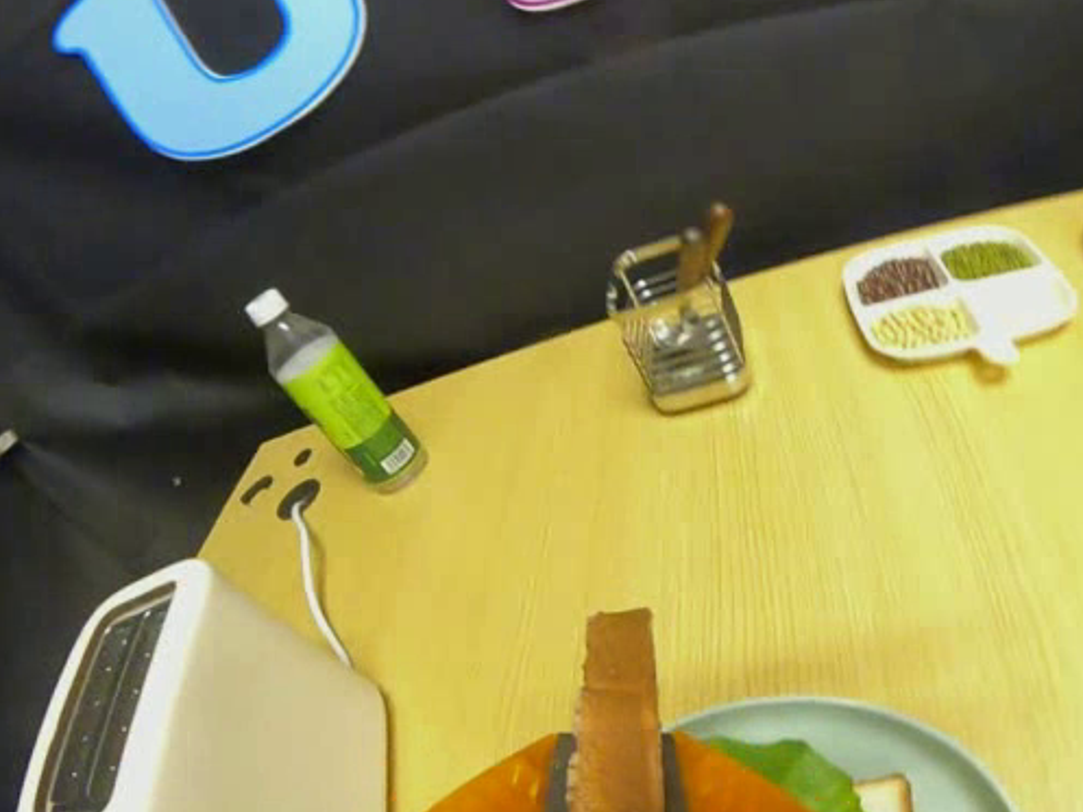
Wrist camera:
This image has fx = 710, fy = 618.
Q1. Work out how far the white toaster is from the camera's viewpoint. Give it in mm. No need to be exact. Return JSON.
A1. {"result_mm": 212}

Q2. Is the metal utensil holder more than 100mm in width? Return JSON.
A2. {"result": false}

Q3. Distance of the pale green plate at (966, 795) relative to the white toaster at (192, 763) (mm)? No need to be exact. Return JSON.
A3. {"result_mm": 297}

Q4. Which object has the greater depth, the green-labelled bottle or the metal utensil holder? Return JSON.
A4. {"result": "green-labelled bottle"}

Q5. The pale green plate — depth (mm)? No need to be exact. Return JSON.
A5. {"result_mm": 226}

